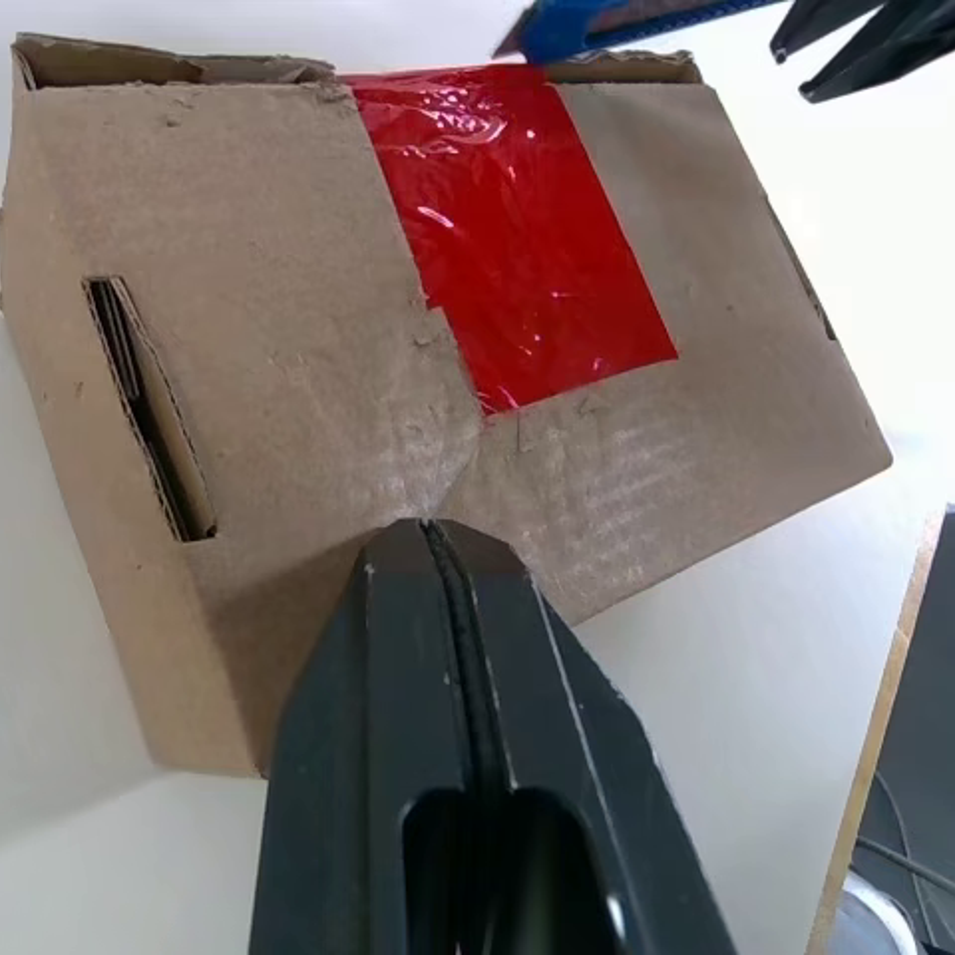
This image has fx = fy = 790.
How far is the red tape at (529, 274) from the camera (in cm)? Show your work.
Real size ≈ 5.7 cm
Endpoints: (441, 70), (577, 386)
Size in the image = sqrt((577 - 441)^2 + (386 - 70)^2) = 344 px
Depth = focal length * real size / size in the image = 790 * 5.7 / 344 = 13.1 cm
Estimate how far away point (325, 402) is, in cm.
10.1
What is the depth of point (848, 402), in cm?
15.0
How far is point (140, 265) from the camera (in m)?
0.096
